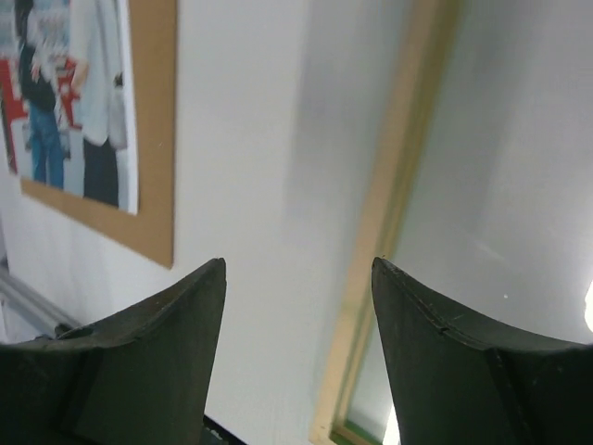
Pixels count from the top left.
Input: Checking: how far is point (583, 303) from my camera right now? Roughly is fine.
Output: 19 cm
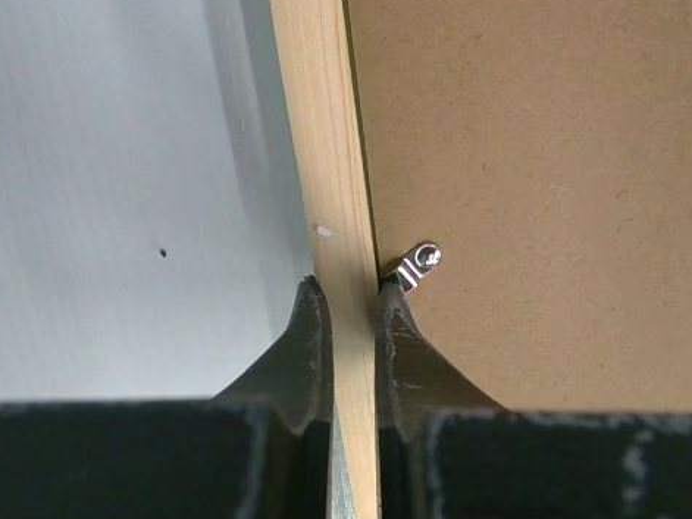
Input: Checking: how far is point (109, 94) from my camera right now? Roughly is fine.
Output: 14 cm
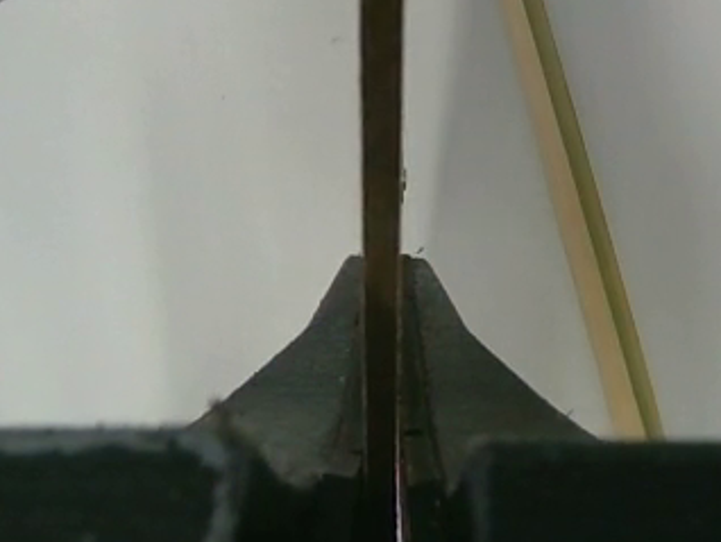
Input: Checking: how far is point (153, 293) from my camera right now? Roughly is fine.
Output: 66 cm
